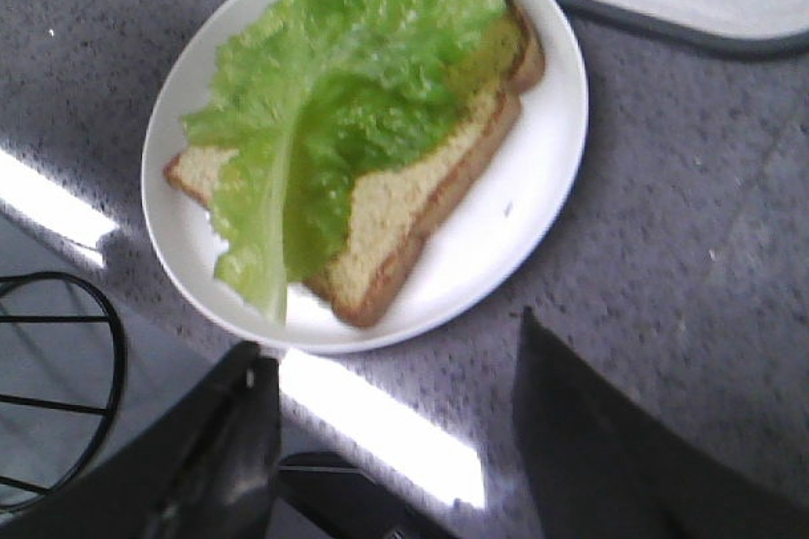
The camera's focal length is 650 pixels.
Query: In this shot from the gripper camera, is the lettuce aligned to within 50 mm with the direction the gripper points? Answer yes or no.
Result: Yes
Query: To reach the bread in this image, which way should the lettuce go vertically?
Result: Down
